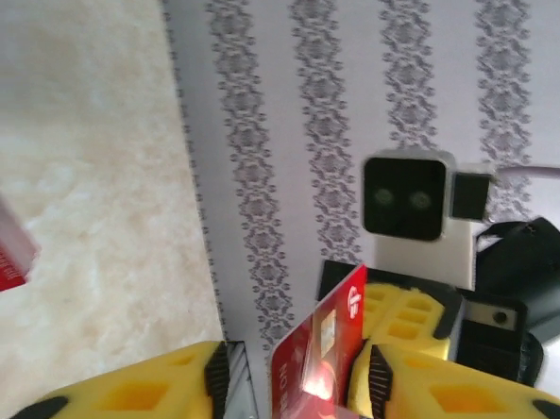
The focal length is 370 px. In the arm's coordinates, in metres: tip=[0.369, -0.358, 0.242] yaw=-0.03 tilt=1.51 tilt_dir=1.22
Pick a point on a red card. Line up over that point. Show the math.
Red card: at (316, 373)
Where the gripper would land: (299, 360)
Gap right in the image ≈ 0.002 m
Gap up in the image ≈ -0.003 m
Image right, in the arm's axes = (cos(yaw), sin(yaw)) = (cos(-0.03), sin(-0.03)) = (1.000, -0.030)
Image up, in the arm's axes = (-sin(yaw), cos(yaw)) = (0.030, 1.000)
Move = gap right × image right + gap up × image up = 0.002 × (1.000, -0.030) + (-0.003) × (0.030, 1.000) = (0.002, -0.003) m
Goal = tip + move = (0.369, -0.358) + (0.002, -0.003) = (0.371, -0.361) m
Distance to move = √(0.002² + (-0.003)²) = 0.004 m
Lined up already (within 0.02 m)? 0.004 < 0.02, so yes
